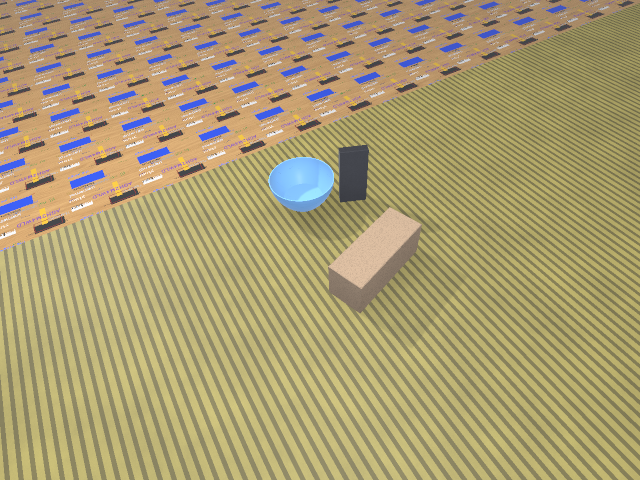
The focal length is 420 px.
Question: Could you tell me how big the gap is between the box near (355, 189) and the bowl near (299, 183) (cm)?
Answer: 0.6 cm

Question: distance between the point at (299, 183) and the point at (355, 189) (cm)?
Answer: 8.4 cm

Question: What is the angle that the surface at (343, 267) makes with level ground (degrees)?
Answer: 0°

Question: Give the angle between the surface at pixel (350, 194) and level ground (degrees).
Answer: 90°

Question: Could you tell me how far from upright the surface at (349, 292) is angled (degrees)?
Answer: 0°

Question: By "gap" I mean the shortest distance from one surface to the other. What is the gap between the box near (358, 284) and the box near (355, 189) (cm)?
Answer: 6.7 cm

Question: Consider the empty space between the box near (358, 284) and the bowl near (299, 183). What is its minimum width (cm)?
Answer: 8.2 cm

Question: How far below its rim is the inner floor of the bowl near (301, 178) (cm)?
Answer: 3.4 cm

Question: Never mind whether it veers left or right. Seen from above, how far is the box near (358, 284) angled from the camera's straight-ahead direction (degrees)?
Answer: 44°

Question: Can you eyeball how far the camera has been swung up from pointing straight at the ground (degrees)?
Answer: 40°

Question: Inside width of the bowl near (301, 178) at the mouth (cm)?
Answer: 8.4 cm

